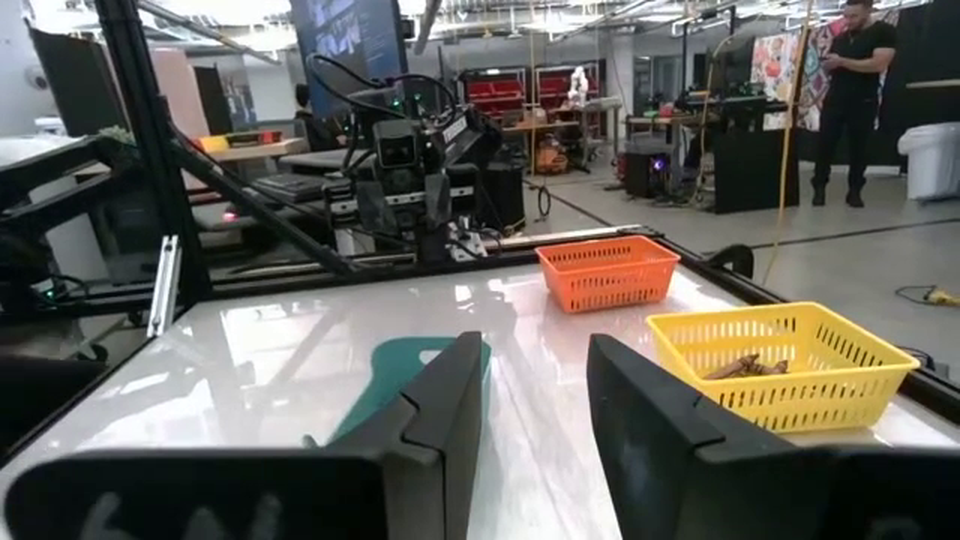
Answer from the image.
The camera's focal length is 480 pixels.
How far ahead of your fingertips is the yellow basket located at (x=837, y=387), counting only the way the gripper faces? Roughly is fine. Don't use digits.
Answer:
One hundred seventy-six millimetres
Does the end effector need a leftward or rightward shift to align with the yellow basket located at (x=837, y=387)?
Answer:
Right
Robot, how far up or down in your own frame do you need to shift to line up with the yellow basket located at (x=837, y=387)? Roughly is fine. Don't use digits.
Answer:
Down one hundred twenty-eight millimetres
